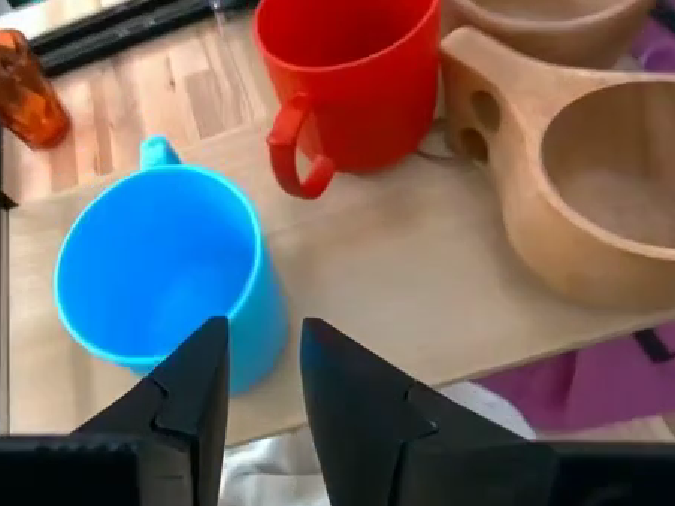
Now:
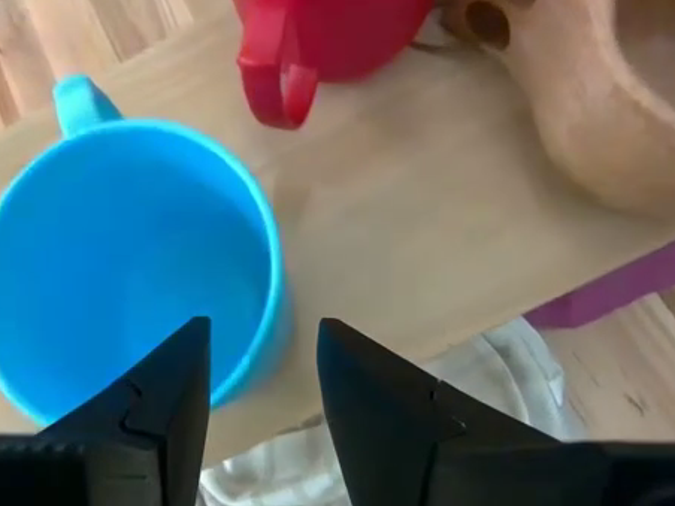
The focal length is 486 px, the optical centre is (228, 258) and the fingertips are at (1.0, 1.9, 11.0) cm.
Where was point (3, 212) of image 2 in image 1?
[83, 223]
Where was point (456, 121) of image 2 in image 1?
[445, 216]
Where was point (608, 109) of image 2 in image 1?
[534, 208]
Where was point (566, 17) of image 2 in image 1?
[512, 140]
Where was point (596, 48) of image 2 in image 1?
[527, 164]
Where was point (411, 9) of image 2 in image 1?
[411, 126]
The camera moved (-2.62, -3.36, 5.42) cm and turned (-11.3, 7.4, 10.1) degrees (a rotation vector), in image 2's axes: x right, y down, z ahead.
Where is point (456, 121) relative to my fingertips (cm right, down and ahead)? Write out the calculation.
In image 1: (445, 216)
Lens distortion: small
With the camera's turn undone = (445, 216) rotated by (11.3, -7.4, -10.1) degrees = (362, 89)
Shift in x = 362 − 456 = -94 px
Pixels from centre = 362 − 228 = 134 px
Depth = (focal length × move right − pixels from centre × move ahead) ÷ shift = (486 × (-2.62) − 134 × 5.42) ÷ (-94) = (-1273.32 − 726.28) ÷ (-94) = -1999.6 ÷ (-94) = 21.3 cm
Right of the camera = (x − centre x) × depth ÷ focal length = (456 − 228) × 21.3 ÷ 486 = 10.0 cm
Down from the camera = (y − centre y) × depth ÷ focal length = (121 − 258) × 21.3 ÷ 486 = -6.0 cm
Offset = (right, down, depth) − fingertips = (10.0, -6.0, 21.3) − (1.0, 1.9, 11.0) = (9.0, -7.9, 10.3) cm
Between the fingers? no
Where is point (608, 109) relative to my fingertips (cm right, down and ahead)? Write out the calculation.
In image 1: (534, 208)
Lens distortion: small
With the camera's turn undone = (534, 208) rotated by (11.3, -7.4, -10.1) degrees = (444, 68)
Shift in x = 444 − 608 = -164 px
Pixels from centre = 444 − 228 = 216 px
Depth = (focal length × move right − pixels from centre × move ahead) ÷ shift = (486 × (-2.62) − 216 × 5.42) ÷ (-164) = (-1273.32 − 1170.72) ÷ (-164) = -2444.04 ÷ (-164) = 14.9 cm
Right of the camera ≈ 11.9 cm
Down from the camera ≈ -4.6 cm
Offset = (right, down, depth) − fingertips = (11.9, -4.6, 14.9) − (1.0, 1.9, 11.0) = (10.9, -6.5, 3.9) cm
Between the fingers? no
